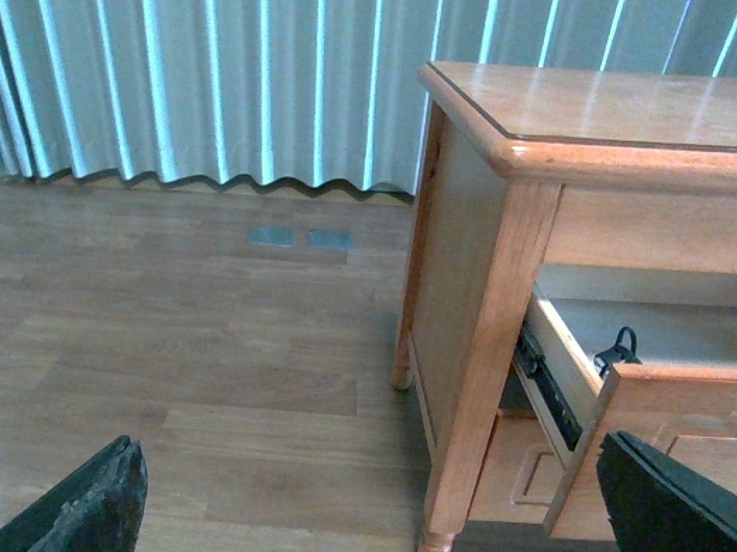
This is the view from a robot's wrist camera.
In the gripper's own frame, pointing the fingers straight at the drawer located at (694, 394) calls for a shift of 8.0 in right and 4.5 in down.
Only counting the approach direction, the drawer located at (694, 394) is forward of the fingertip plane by 7.0 in.
